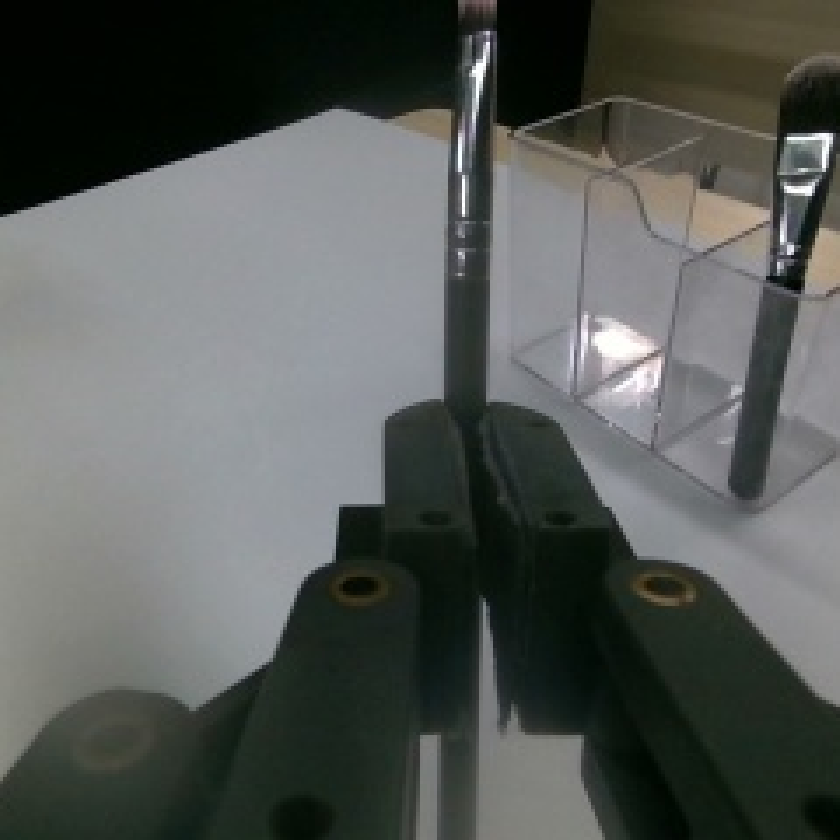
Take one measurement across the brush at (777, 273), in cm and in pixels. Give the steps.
True size ≈ 13.8 cm
Opposite edges: (730, 488), (825, 57)
Apparent size = √((825 − 730)² + (488 − 57)²) = 441 px
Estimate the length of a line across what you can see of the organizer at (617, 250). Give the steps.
True size ≈ 11.4 cm
Opposite edges: (635, 437), (738, 128)
Apparent size = √((738 − 635)² + (437 − 128)²) = 326 px
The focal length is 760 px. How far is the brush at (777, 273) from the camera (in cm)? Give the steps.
Depth = focal length × true size ÷ apparent size = 760 × 13.8 ÷ 441 = 23.8 cm
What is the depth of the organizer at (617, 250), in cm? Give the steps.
Depth = focal length × true size ÷ apparent size = 760 × 11.4 ÷ 326 = 26.6 cm
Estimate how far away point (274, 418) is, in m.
0.321
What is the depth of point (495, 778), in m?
0.197
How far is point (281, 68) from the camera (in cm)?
94.2
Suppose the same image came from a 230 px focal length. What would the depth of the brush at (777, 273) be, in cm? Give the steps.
Depth = focal length × true size ÷ apparent size = 230 × 13.8 ÷ 441 = 7.2 cm
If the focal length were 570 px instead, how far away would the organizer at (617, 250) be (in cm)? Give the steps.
Depth = focal length × true size ÷ apparent size = 570 × 11.4 ÷ 326 = 19.9 cm
